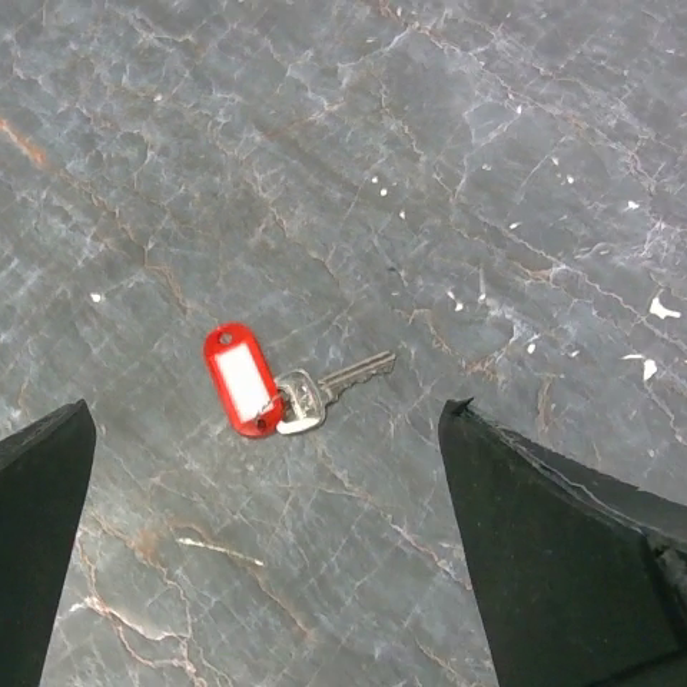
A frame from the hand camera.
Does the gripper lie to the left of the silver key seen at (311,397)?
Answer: Yes.
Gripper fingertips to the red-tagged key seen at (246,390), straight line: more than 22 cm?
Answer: No.
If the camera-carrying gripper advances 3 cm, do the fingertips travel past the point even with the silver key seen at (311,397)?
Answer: No.
